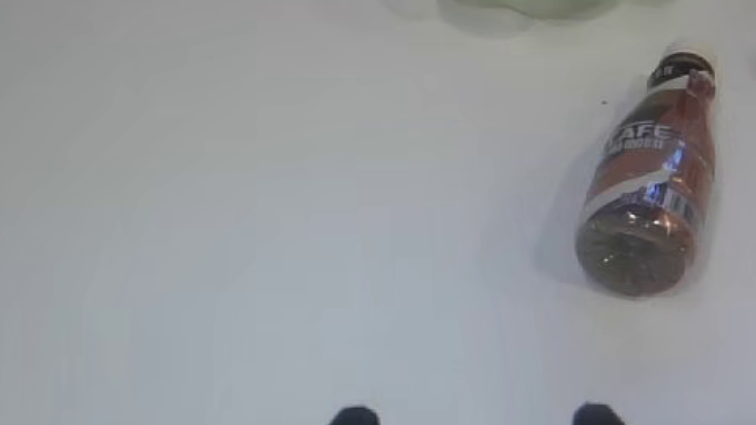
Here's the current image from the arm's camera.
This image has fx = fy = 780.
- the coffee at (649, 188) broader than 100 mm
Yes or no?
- no
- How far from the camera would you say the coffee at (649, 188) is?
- 363 mm
